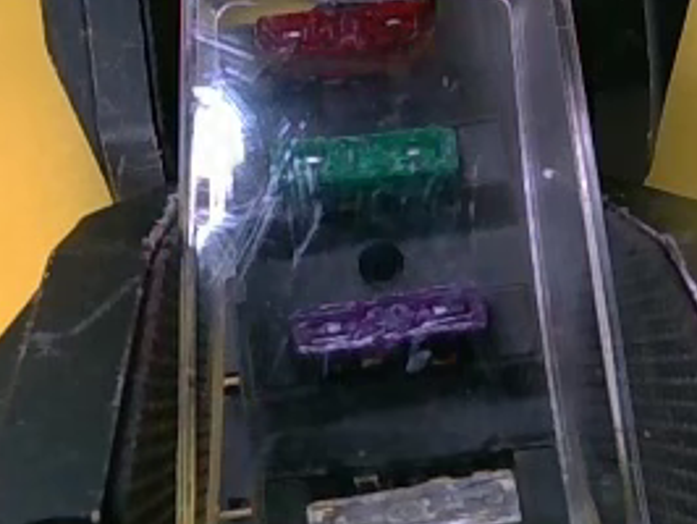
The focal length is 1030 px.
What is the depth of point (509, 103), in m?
0.106
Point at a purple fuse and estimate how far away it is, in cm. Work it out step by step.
Pixel: (368, 331)
Opposite edges: (294, 349), (485, 320)
Span in the image = sqrt((485 - 294)^2 + (349 - 320)^2) = 193 px
True span: about 1.8 cm
Distance from the camera = focal length * true span / span in the image = 1030 * 1.8 / 193 = 9.6 cm
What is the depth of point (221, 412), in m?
0.096
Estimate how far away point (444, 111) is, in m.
0.106
